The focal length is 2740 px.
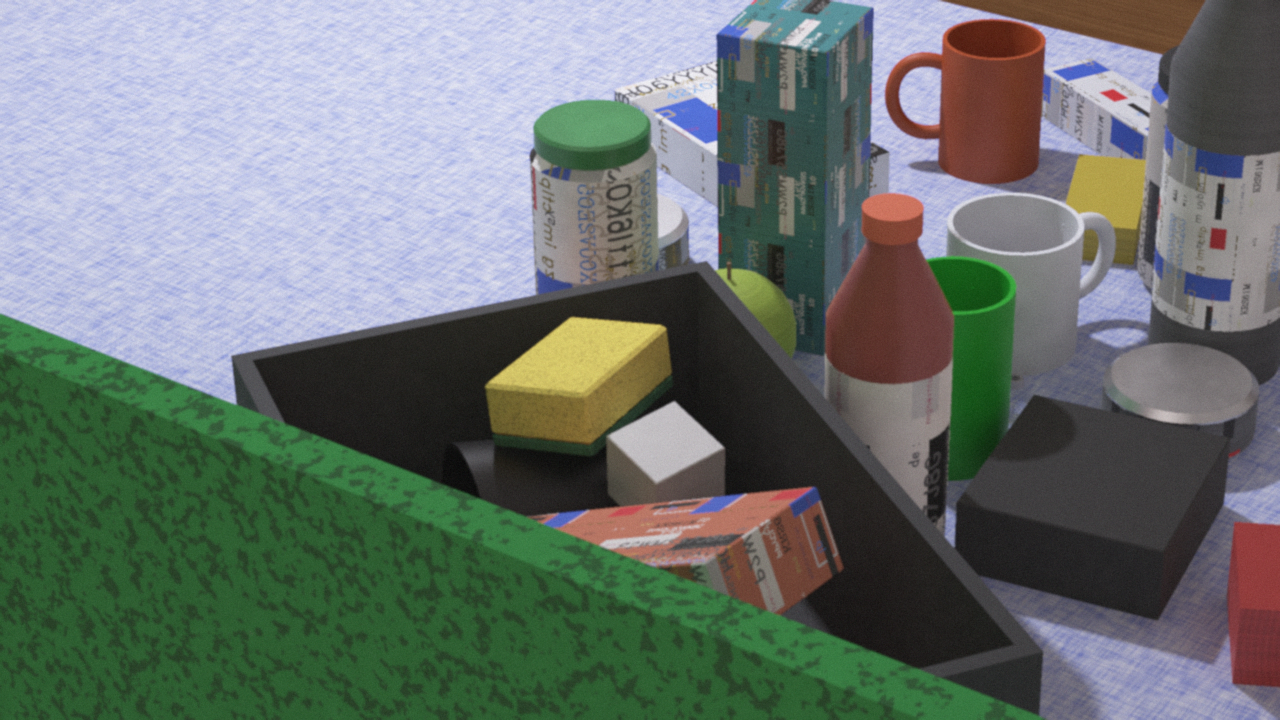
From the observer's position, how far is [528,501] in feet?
4.42

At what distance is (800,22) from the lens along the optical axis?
1.55 metres

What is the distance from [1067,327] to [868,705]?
2.725 ft

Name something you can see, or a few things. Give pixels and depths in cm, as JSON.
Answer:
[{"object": "box", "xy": [795, 149], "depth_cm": 155.3}, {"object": "block", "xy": [1110, 198], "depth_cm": 172.6}]

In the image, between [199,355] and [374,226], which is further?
[374,226]

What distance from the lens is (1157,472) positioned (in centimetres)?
141.7

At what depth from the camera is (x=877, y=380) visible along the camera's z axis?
53.05 inches

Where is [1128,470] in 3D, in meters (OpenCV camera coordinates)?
(0.253, 0.057, 1.420)

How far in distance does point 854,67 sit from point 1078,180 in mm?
253

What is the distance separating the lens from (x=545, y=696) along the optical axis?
870 mm

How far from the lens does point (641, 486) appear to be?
1.33 meters

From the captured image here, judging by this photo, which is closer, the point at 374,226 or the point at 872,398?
the point at 872,398

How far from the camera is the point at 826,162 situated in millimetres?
1548

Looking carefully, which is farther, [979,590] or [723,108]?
[723,108]

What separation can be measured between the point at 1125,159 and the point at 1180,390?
0.31 metres

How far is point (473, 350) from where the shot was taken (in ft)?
4.68

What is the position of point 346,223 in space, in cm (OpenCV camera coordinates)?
(-19.0, -8.8, 177.4)

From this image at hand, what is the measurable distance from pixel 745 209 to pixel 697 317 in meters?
0.14
